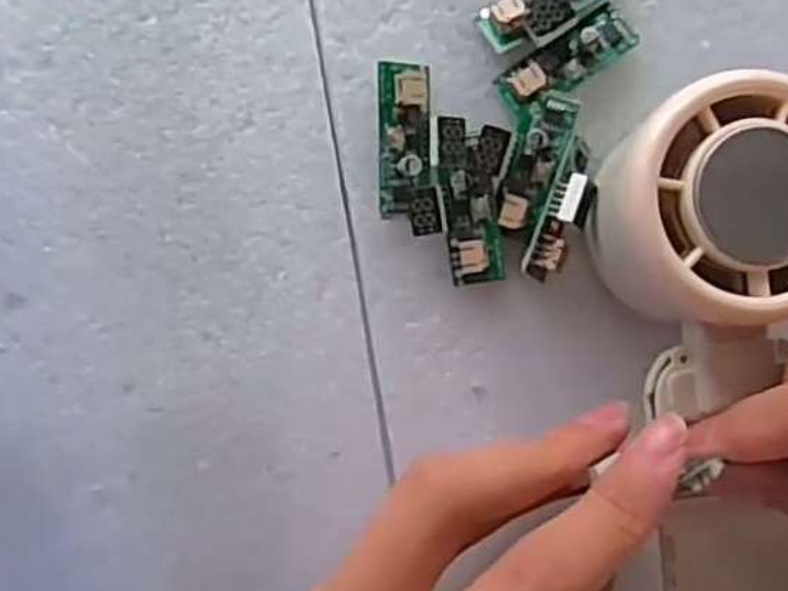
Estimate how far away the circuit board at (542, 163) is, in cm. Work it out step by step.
Edge pixels: (557, 91), (517, 234)
Physical span ≈ 3.8 cm
Span in the image = √((557 - 517)² + (234 - 91)²) = 148 px
Focal length ≈ 930 px
Distance from the camera = focal length · physical span / span in the image = 930 · 3.8 / 148 = 23.9 cm
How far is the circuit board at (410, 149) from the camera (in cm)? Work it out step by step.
Edge pixels: (400, 62), (414, 235)
Physical span ≈ 4.4 cm
Span in the image = √((414 - 400)² + (235 - 62)²) = 174 px
Distance from the camera = focal length · physical span / span in the image = 930 · 4.4 / 174 = 23.5 cm
